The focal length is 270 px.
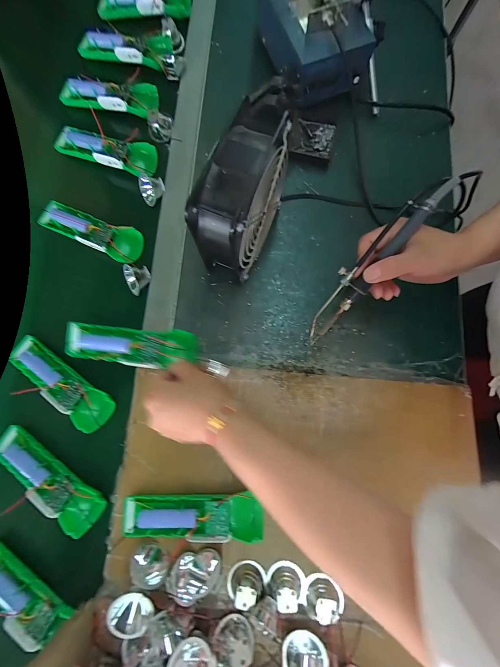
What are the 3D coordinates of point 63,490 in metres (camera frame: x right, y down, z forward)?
(-0.216, 0.182, 0.319)

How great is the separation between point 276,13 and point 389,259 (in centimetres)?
33.5

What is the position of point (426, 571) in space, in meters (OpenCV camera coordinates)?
(0.101, 0.135, 0.157)

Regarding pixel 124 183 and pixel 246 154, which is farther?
pixel 124 183

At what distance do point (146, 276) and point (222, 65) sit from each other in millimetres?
346

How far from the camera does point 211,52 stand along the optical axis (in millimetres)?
406

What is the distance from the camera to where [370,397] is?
35.5 centimetres

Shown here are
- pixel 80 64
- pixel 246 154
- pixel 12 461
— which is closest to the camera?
pixel 246 154

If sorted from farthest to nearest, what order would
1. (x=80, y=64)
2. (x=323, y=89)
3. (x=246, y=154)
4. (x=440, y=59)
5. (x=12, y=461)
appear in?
(x=440, y=59) > (x=80, y=64) > (x=323, y=89) > (x=12, y=461) > (x=246, y=154)

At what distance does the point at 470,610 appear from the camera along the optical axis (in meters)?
0.141

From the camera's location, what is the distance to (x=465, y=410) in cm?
34.5

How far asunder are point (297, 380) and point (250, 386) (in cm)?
6.2

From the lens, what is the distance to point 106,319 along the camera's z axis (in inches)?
18.20

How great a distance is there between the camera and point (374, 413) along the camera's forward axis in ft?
1.153

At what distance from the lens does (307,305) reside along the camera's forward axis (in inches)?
15.10

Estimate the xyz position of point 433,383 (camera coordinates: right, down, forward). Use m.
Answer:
(0.238, 0.065, 0.356)

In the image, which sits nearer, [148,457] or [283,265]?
[148,457]

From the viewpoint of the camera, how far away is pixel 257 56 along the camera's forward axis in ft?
1.269

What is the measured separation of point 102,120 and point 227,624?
675mm

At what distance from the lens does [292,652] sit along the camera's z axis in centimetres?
28.9

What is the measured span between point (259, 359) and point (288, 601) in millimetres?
264

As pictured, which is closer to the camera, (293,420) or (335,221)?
(293,420)

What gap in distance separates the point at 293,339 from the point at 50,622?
0.415m
